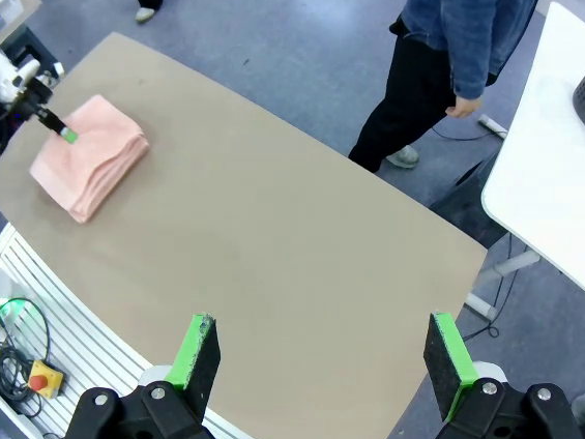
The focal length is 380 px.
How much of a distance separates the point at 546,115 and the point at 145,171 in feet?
3.638

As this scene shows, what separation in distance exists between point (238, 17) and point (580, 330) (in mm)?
2770

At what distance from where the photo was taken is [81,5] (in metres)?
2.238

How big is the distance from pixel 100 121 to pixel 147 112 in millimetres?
126

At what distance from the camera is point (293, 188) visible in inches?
31.40

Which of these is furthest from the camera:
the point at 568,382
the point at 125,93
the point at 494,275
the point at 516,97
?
the point at 516,97

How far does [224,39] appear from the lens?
207.1cm

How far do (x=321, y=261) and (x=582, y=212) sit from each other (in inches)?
29.38

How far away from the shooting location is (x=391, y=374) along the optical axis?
0.677m

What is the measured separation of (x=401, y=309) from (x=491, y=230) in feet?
3.252

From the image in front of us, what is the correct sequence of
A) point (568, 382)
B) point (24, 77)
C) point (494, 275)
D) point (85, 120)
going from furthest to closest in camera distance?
1. point (568, 382)
2. point (494, 275)
3. point (85, 120)
4. point (24, 77)

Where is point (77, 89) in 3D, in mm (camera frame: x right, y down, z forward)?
(-604, -363, 883)

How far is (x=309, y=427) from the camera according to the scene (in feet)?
2.106

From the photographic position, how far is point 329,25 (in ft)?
7.005

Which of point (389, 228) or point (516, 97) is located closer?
point (389, 228)

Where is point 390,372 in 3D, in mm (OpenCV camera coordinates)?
(192, 301, 678)

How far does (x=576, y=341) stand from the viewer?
1529mm

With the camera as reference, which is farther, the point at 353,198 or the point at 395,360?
the point at 353,198

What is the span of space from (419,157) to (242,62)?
112.5cm

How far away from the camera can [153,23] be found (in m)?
2.137

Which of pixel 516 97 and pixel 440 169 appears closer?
pixel 440 169

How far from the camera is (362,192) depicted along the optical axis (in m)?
0.799

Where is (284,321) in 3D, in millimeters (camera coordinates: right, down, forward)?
(-17, 198, 709)
